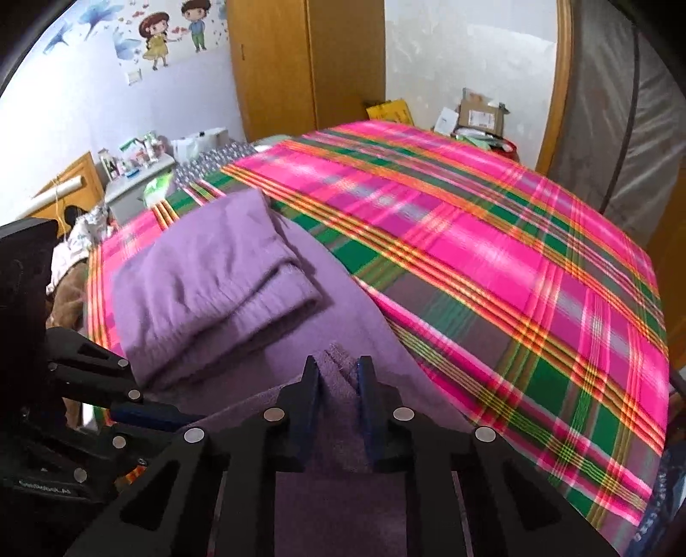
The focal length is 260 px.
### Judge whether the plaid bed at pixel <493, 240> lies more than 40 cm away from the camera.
nope

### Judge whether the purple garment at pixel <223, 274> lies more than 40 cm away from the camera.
nope

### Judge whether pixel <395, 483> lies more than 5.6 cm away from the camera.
yep

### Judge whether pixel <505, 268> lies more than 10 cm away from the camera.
yep

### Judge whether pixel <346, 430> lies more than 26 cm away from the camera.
nope

